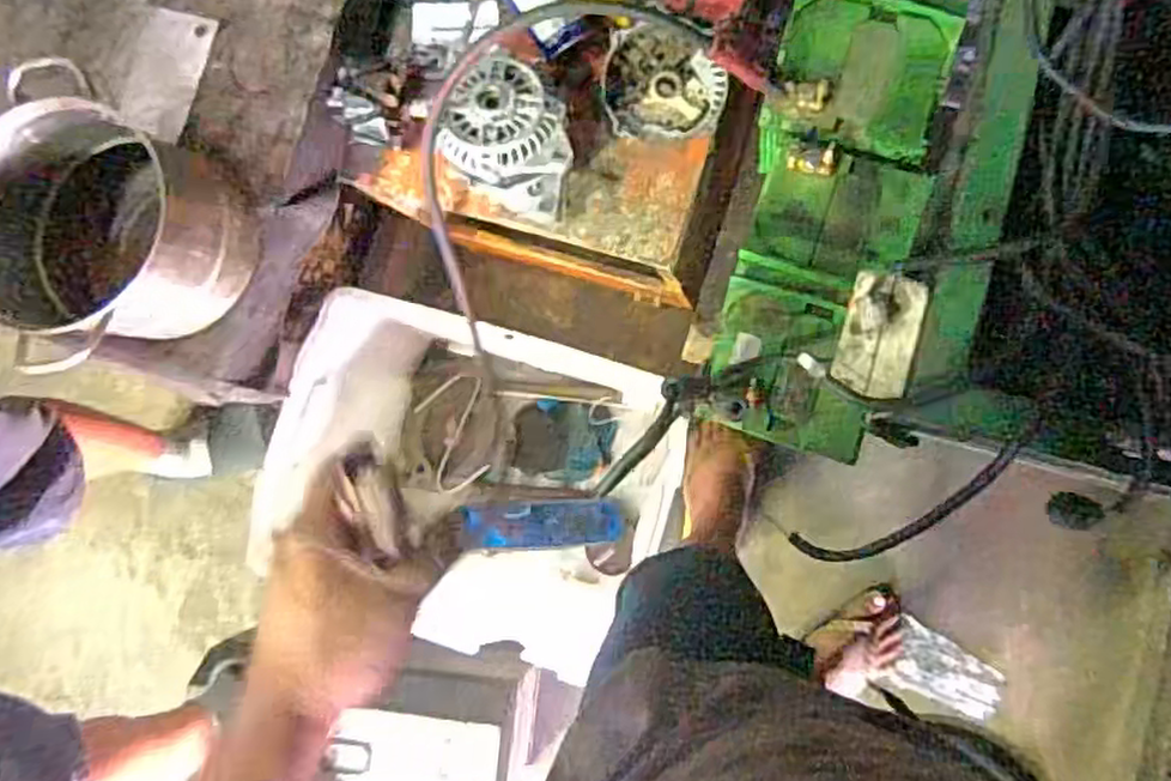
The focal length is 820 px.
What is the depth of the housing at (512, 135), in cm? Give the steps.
Edge pixels: (506, 51), (506, 209)
Actual span ≈ 17.3 cm
Span in pixels = 209 - 51 = 158 px
Depth = focal length × actual span / span in pixels = 820 × 17.3 / 158 = 89.8 cm
